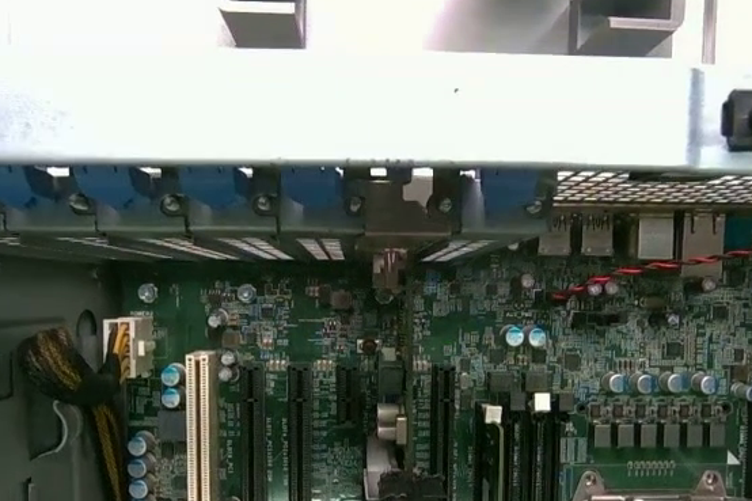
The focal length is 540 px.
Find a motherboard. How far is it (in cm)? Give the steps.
Location: (583, 417)
Edge pixels: (127, 414), (745, 426)
Size in the image = √((745 − 127)² + (426 − 414)²) = 618 px
Physical size ≈ 27.4 cm
Depth = focal length × physical size ÷ size in the image = 540 × 27.4 ÷ 618 = 23.9 cm
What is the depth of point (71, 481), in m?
0.198
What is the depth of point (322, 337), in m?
0.230
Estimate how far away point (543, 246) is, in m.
0.217
